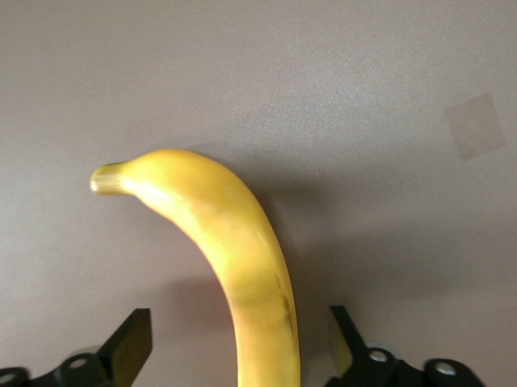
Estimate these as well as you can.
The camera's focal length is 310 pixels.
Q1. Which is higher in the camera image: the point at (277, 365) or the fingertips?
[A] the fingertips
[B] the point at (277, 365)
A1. A

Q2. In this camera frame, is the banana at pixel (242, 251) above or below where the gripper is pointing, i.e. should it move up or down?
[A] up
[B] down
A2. A

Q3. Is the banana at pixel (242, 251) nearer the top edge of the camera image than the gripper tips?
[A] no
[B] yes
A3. B

